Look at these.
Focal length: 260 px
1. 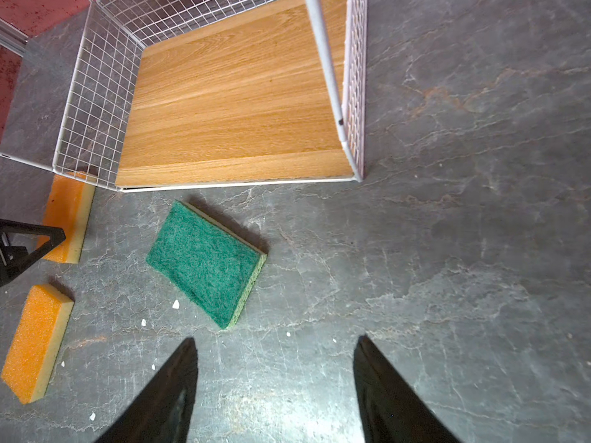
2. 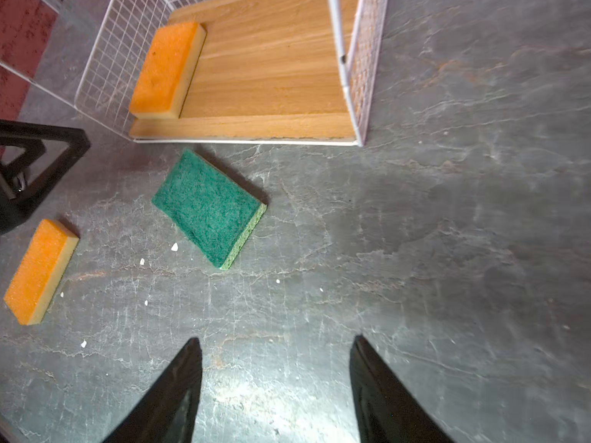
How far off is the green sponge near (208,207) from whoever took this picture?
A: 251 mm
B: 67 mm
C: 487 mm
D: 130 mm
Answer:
A
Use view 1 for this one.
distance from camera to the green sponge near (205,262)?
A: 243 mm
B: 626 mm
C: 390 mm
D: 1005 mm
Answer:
A
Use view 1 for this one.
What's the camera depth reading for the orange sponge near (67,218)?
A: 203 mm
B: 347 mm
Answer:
B
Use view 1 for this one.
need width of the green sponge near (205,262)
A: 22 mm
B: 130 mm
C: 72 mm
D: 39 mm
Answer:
C
